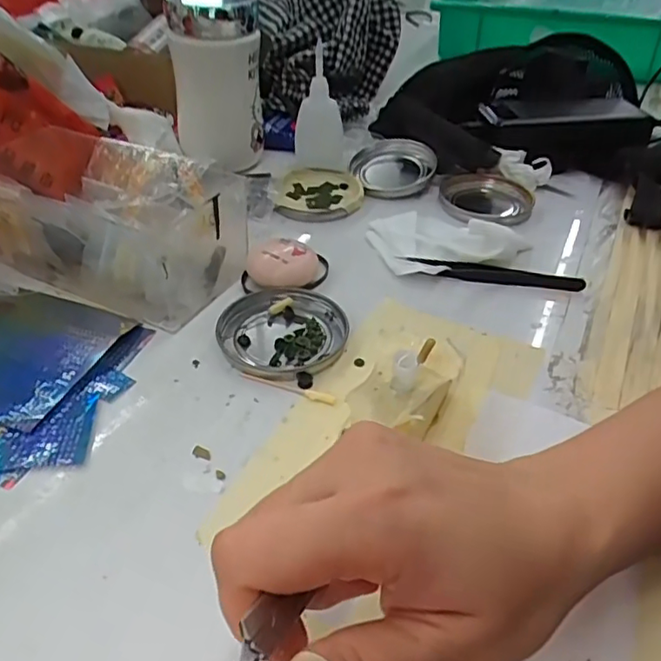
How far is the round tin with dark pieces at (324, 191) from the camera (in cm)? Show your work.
Edges: (276, 192), (363, 200)
Real size ~ 7.5 cm
Size in pixels = sqrt((363 - 276)**2 + (200 - 192)**2) = 87 px
Focal length ~ 590 px
Depth = focal length * real size / size in pixels = 590 * 7.5 / 87 = 50.9 cm
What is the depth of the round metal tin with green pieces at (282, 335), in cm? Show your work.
Edges: (215, 333), (349, 333)
Real size ~ 8.3 cm
Size in pixels = 349 - 215 = 134 px
Depth = focal length * real size / size in pixels = 590 * 8.3 / 134 = 36.5 cm
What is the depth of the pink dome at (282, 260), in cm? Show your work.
Edges: (246, 263), (318, 263)
Real size ~ 5.0 cm
Size in pixels = 318 - 246 = 72 px
Depth = focal length * real size / size in pixels = 590 * 5.0 / 72 = 41.0 cm
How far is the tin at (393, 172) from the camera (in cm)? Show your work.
Edges: (348, 168), (436, 168)
Real size ~ 8.0 cm
Size in pixels = 436 - 348 = 88 px
Depth = focal length * real size / size in pixels = 590 * 8.0 / 88 = 53.6 cm
